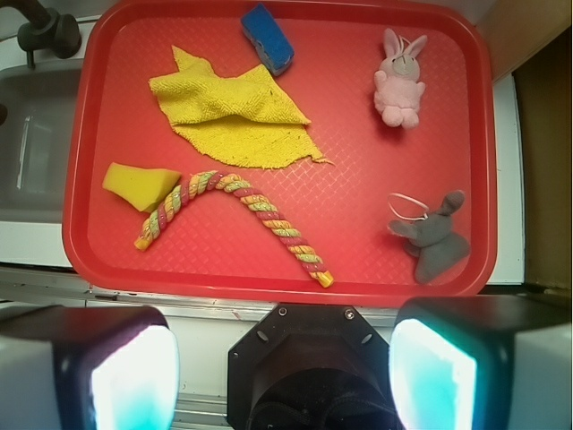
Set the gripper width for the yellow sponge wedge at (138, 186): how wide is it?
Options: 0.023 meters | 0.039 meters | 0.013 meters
0.039 meters
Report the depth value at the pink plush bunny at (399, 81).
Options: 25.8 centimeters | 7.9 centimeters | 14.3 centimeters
25.8 centimeters
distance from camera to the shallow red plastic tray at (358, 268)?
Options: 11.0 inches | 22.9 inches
11.0 inches
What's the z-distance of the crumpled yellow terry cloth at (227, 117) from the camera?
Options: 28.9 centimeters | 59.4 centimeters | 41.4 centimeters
28.9 centimeters
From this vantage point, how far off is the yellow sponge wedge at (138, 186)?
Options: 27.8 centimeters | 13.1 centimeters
27.8 centimeters
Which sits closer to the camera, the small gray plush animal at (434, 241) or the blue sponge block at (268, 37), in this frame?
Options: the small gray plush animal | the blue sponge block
the small gray plush animal
